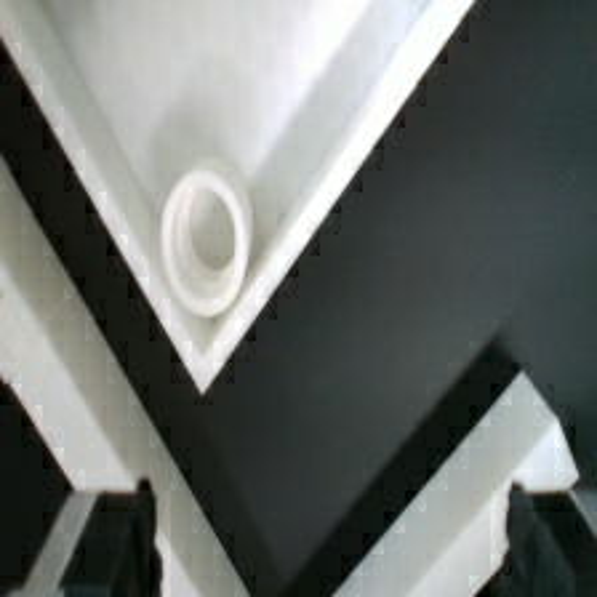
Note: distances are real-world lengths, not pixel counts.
[INFO] direct distance point (201, 529)–point (403, 91): 14.5 centimeters.
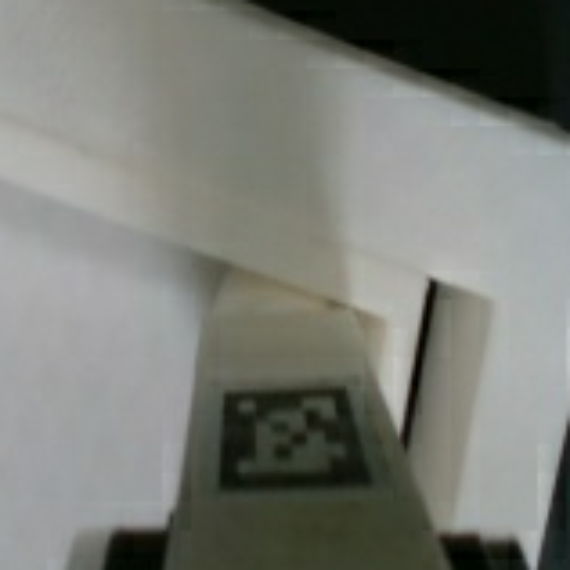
[INFO] direct distance point (232, 294)–point (182, 528): 5.0 centimeters.
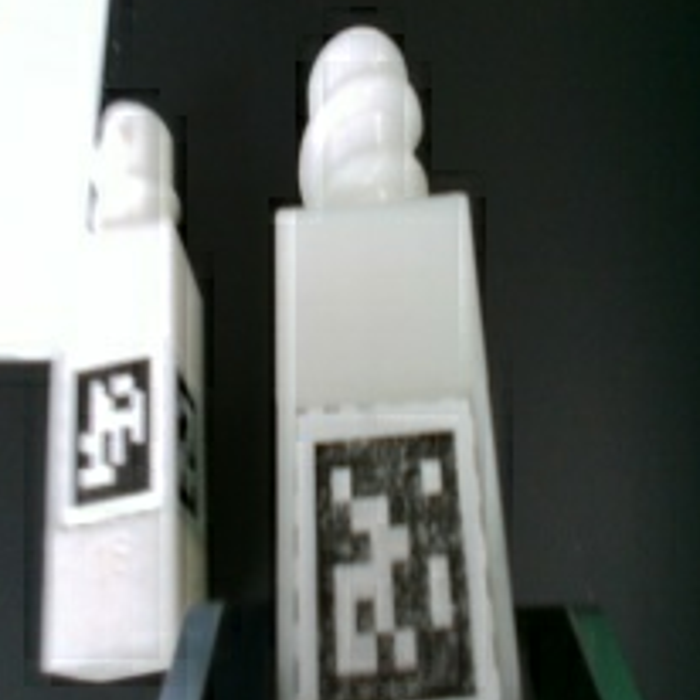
[INFO] direct distance point (28, 596)–point (572, 548): 15.7 centimeters.
